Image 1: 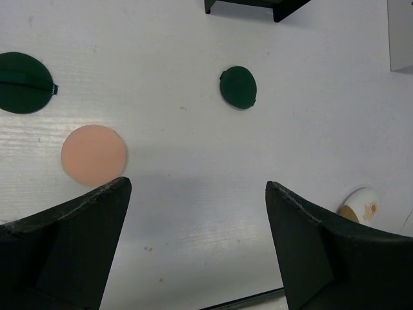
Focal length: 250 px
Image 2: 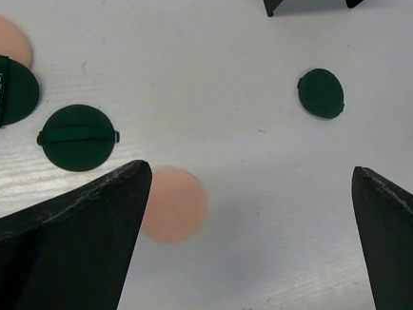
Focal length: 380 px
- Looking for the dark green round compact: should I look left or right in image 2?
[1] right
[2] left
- [1]
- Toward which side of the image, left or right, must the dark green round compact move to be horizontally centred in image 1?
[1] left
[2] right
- [2]
